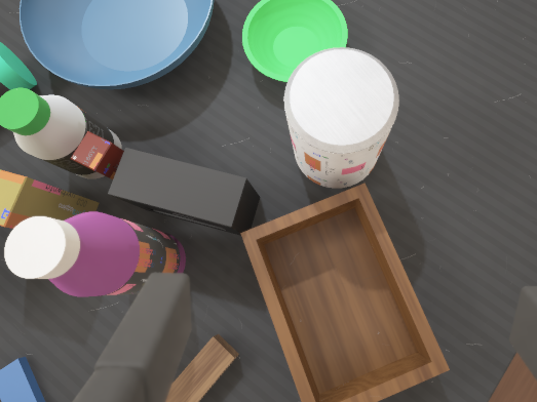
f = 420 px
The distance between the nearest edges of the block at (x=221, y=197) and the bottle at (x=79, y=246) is 1.4 cm.
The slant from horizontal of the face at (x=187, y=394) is 0°.
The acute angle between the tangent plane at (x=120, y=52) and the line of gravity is 90°.
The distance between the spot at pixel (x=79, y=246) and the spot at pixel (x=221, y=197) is 10.0 cm.
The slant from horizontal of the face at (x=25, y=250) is 0°.
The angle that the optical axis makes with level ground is 77°.
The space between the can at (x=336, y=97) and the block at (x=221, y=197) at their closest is 4.2 cm.
